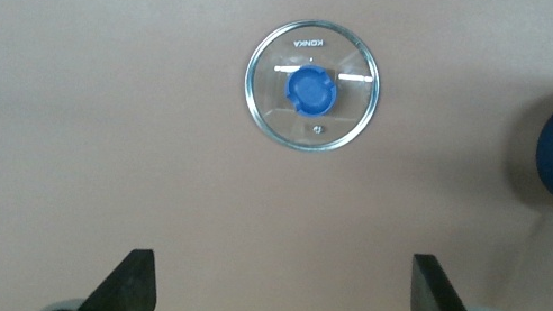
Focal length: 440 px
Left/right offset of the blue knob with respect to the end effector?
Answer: 1.0 centimetres right
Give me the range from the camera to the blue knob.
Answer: 51.5 centimetres
